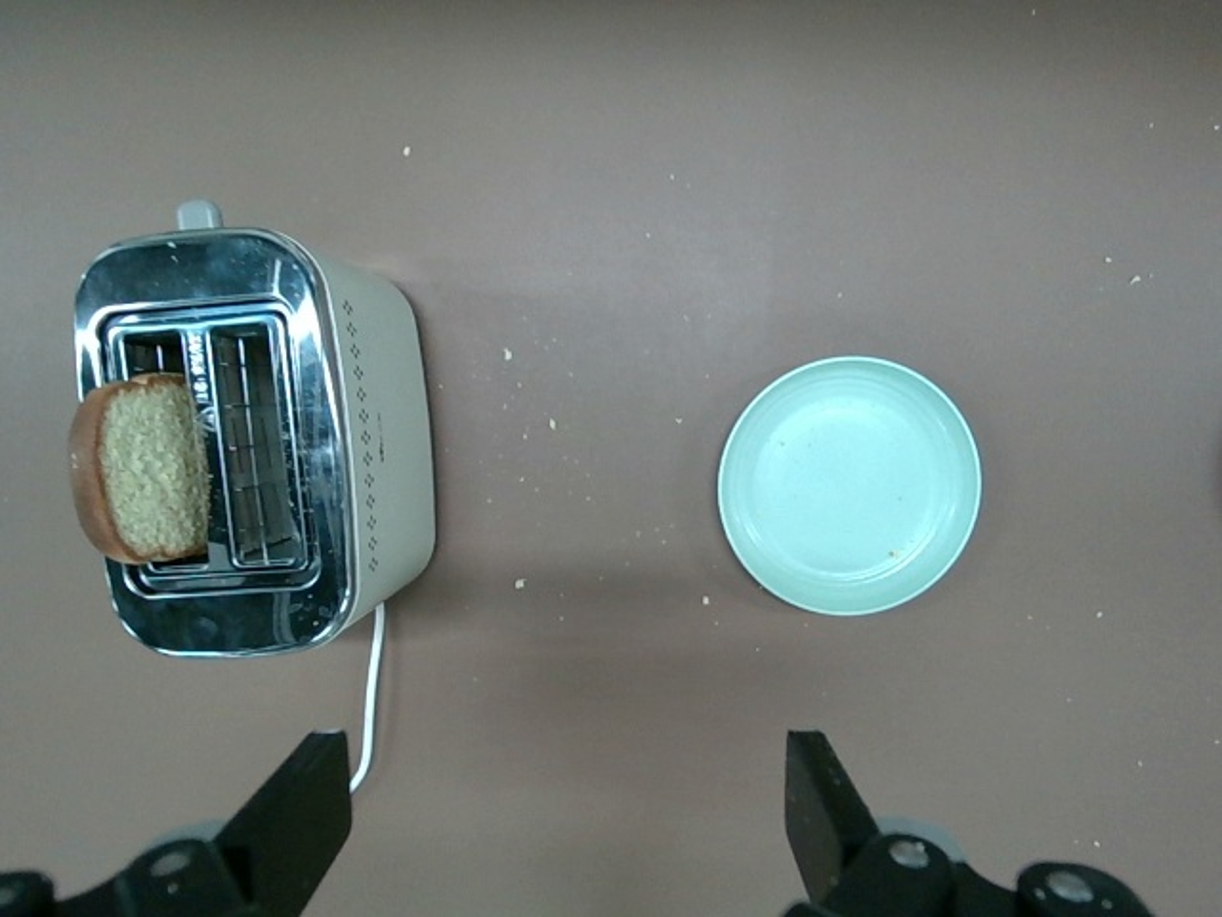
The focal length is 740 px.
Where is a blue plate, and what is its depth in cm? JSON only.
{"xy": [850, 463], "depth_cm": 57.1}
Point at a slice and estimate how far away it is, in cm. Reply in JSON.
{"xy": [134, 440], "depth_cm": 39.7}
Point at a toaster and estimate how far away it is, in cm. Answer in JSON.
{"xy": [294, 344], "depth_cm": 41.1}
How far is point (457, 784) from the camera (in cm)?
62.0
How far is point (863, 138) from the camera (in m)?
0.556
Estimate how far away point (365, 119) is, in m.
0.574
